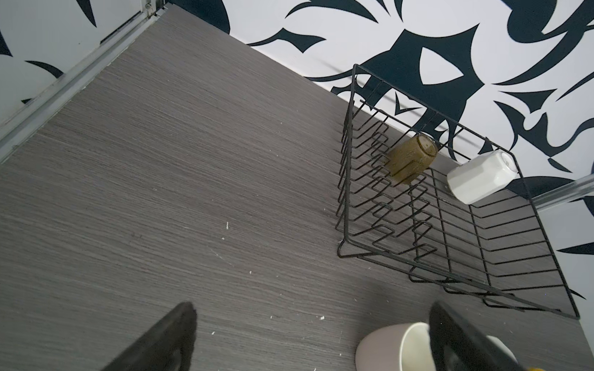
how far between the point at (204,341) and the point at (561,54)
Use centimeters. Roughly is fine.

78 cm

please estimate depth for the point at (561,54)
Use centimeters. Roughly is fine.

45 cm

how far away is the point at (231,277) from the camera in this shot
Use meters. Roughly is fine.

0.32 m

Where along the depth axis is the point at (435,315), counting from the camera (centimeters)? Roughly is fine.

8 cm

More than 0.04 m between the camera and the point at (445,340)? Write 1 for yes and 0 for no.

1

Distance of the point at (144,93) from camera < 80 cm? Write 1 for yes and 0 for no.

1

